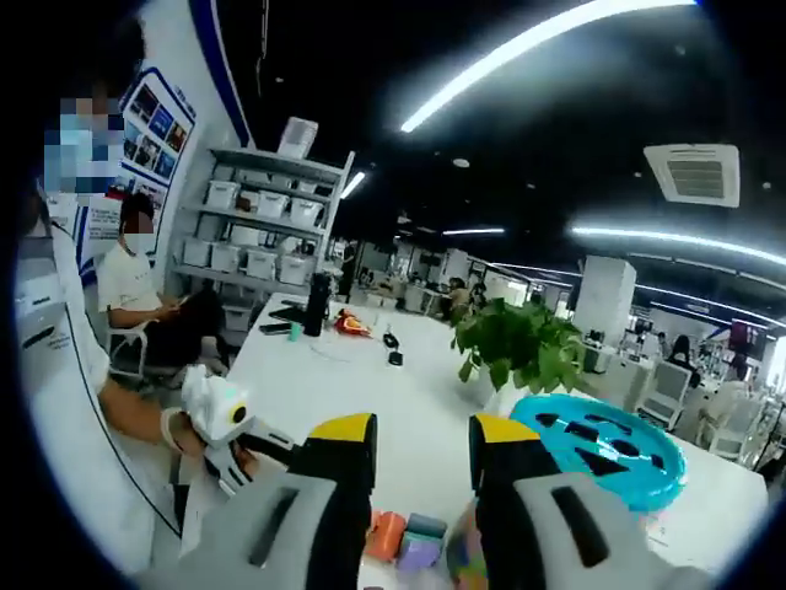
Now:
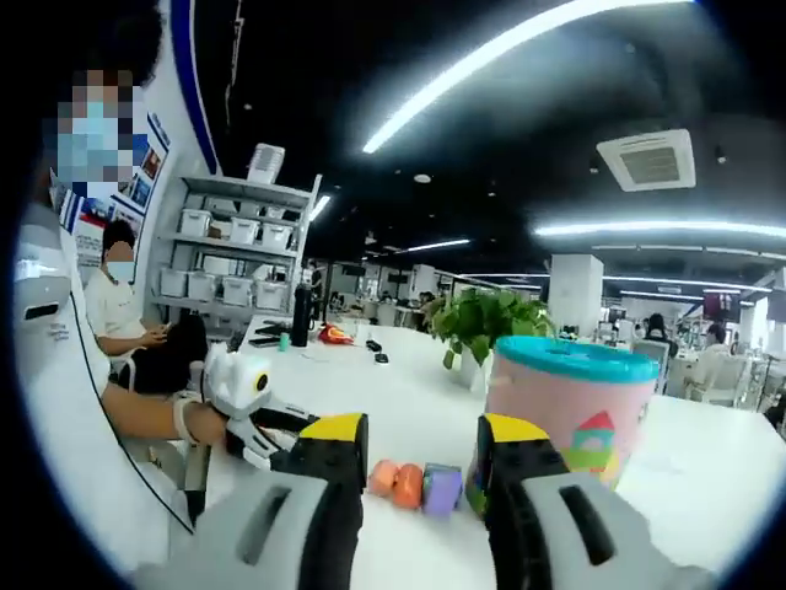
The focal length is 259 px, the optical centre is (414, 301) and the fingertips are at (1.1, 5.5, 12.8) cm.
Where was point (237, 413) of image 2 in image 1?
[214, 442]
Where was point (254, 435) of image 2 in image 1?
[230, 467]
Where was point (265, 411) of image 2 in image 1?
[249, 436]
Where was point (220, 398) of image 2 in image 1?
[198, 424]
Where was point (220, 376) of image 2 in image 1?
[196, 403]
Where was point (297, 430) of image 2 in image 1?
[283, 458]
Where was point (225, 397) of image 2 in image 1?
[201, 425]
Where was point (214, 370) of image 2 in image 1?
[190, 396]
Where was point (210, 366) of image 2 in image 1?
[186, 391]
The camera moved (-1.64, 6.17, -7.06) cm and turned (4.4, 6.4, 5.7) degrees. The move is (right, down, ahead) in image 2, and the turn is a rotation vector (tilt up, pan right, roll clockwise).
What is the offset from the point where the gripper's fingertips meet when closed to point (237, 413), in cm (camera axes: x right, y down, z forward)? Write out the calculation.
Match in image 1: (214, 442)
Lens distortion: too large to triangulate
Depth by eye: about 21.2 cm
Right of the camera: about -19.3 cm
Down from the camera: about 12.2 cm
From the fingertips = (right, down, depth) - fingertips = (-19.3, 12.2, 21.2) - (1.1, 5.5, 12.8) = (-20.4, 6.7, 8.4) cm
Between the fingers? no
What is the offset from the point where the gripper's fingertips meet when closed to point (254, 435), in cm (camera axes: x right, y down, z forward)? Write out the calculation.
Match in image 1: (230, 467)
Lens distortion: too large to triangulate
Depth by eye: about 21.2 cm
Right of the camera: about -17.3 cm
Down from the camera: about 14.6 cm
From the fingertips = (right, down, depth) - fingertips = (-17.3, 14.6, 21.2) - (1.1, 5.5, 12.8) = (-18.4, 9.1, 8.4) cm
Between the fingers? no
